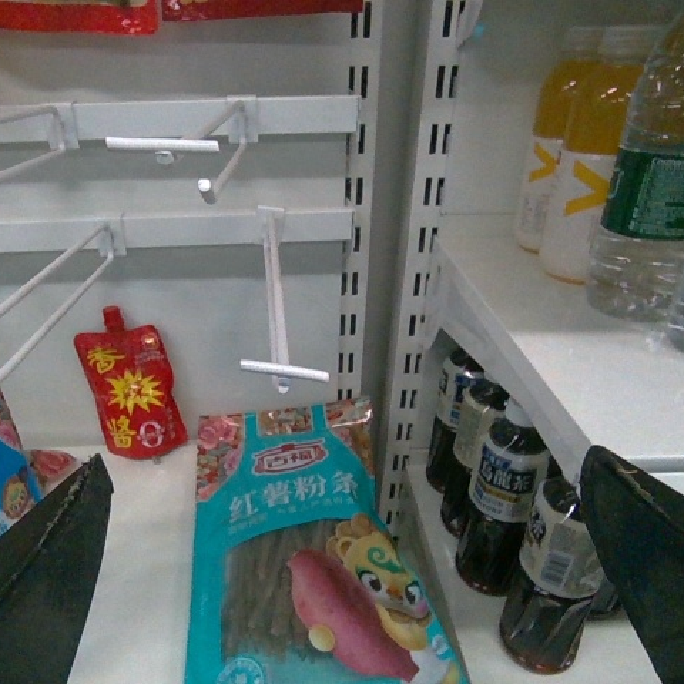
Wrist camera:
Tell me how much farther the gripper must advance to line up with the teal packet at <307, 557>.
Roughly 241 millimeters.
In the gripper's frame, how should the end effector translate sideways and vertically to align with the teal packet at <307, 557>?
6 millimeters right and 305 millimeters down.
